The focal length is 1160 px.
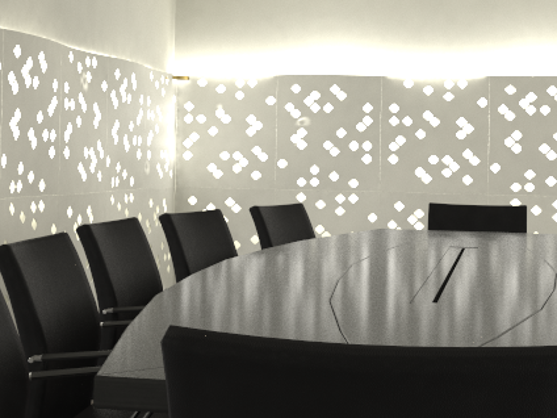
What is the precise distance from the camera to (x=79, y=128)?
5227 mm

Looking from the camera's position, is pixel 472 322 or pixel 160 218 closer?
pixel 472 322

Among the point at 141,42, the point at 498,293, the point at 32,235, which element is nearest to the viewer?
the point at 498,293

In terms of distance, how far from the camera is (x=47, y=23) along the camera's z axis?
4.98m

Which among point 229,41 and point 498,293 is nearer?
point 498,293

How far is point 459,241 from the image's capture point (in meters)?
4.10

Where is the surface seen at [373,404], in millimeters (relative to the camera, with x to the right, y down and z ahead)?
(94, 192, 1164)

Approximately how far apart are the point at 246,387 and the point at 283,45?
18.6 feet

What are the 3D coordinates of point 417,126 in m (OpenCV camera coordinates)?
(0.77, -0.46, 6.49)

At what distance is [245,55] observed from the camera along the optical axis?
680 centimetres

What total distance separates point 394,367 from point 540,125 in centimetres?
541

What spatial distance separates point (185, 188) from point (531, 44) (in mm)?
2123

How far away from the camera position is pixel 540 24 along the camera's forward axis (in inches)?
255

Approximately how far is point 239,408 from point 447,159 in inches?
217

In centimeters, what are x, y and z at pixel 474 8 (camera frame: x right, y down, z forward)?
(111, -113, 653)

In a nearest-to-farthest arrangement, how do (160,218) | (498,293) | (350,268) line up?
(498,293) < (350,268) < (160,218)

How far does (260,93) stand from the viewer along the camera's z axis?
666 cm

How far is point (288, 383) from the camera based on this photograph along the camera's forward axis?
1175 mm

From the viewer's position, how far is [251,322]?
1.98 metres

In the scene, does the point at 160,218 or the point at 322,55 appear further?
the point at 322,55

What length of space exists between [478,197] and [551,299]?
4.06 metres

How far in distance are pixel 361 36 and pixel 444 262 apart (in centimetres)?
360

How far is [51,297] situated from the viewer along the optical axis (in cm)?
247
